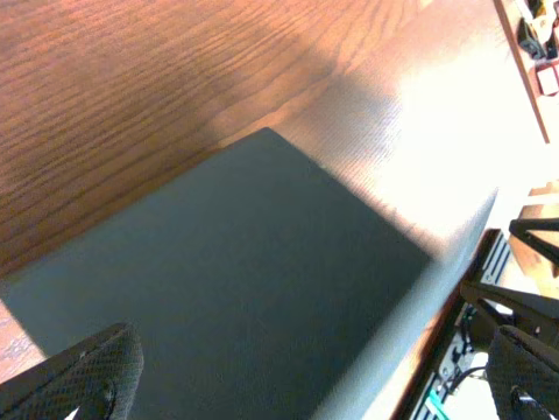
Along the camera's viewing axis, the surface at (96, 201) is 31 centimetres out.
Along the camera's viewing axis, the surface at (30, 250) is 28 centimetres out.
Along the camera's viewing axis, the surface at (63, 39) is 30 centimetres out.
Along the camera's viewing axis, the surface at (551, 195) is 65 centimetres out.
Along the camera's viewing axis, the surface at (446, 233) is 58 centimetres out.
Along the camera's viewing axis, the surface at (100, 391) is 8 centimetres out.
